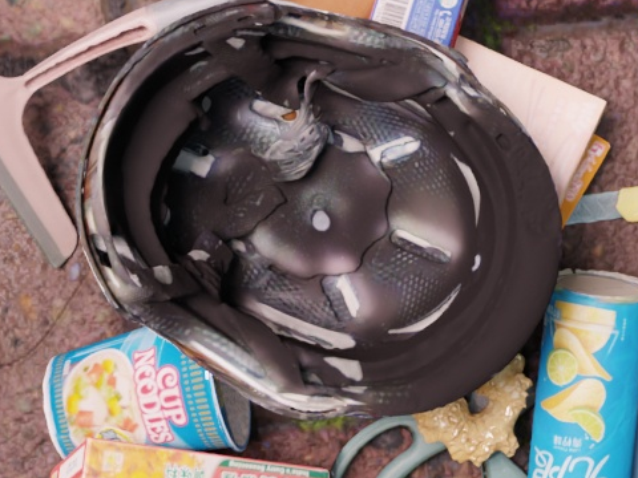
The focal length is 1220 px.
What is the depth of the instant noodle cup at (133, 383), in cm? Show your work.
Opposite edges: (43, 404), (248, 400)
Real size ≈ 13.0 cm
Apparent size = sqrt((248 - 43)^2 + (404 - 400)^2) = 205 px
Depth = focal length * real size / apparent size = 1220 * 13.0 / 205 = 77.4 cm
